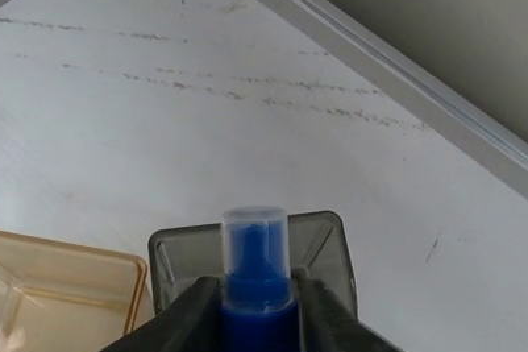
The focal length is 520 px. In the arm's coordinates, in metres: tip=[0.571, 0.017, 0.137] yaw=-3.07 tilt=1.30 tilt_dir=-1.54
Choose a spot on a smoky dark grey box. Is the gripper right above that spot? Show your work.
Smoky dark grey box: at (323, 251)
Where the gripper would land: (260, 287)
Offset right in the image ~ 0.032 m
Offset up in the image ~ 0.034 m
Image right, in the arm's axes = (cos(yaw), sin(yaw)) = (cos(-3.07), sin(-3.07)) = (-0.997, -0.072)
Image up, in the arm's axes = (-sin(yaw), cos(yaw)) = (0.072, -0.997)
Move = offset right * image right + offset up * image up = 0.032 * (-0.997, -0.072) + 0.034 * (0.072, -0.997) = (-0.029, -0.036) m
Target = tip + move = (0.571, 0.017) + (-0.029, -0.036) = (0.542, -0.019) m
Length of the move = sqrt((-0.029)**2 + (-0.036)**2) = 0.046 m
Lined up (within 0.02 m)? 0.046 >= 0.02, so no
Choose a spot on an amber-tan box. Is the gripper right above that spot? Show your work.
Amber-tan box: at (26, 303)
Where the gripper would land: (260, 287)
Offset right in the image ~ -0.104 m
Offset up in the image ~ 0.023 m (measured parallel to the ground, though from here the point appears below the landing spot)
Image right, in the arm's axes = (cos(yaw), sin(yaw)) = (cos(-3.07), sin(-3.07)) = (-0.997, -0.072)
Image up, in the arm's axes = (-sin(yaw), cos(yaw)) = (0.072, -0.997)
Move = offset right * image right + offset up * image up = -0.104 * (-0.997, -0.072) + 0.023 * (0.072, -0.997) = (0.105, -0.015) m
Target = tip + move = (0.571, 0.017) + (0.105, -0.015) = (0.676, 0.002) m
Length of the move = sqrt(0.105**2 + (-0.015)**2) = 0.106 m
Lined up (within 0.02 m)? 0.106 >= 0.02, so no
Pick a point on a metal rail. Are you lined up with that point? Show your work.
Metal rail: at (487, 152)
Where the gripper would land: (260, 287)
Offset right in the image ~ 0.150 m
Offset up in the image ~ 0.126 m
Image right, in the arm's axes = (cos(yaw), sin(yaw)) = (cos(-3.07), sin(-3.07)) = (-0.997, -0.072)
Image up, in the arm's axes = (-sin(yaw), cos(yaw)) = (0.072, -0.997)
Move = offset right * image right + offset up * image up = 0.150 * (-0.997, -0.072) + 0.126 * (0.072, -0.997) = (-0.140, -0.136) m
Target = tip + move = (0.571, 0.017) + (-0.140, -0.136) = (0.431, -0.119) m
Length of the move = sqrt((-0.140)**2 + (-0.136)**2) = 0.195 m
Lined up (within 0.02 m)? 0.195 >= 0.02, so no
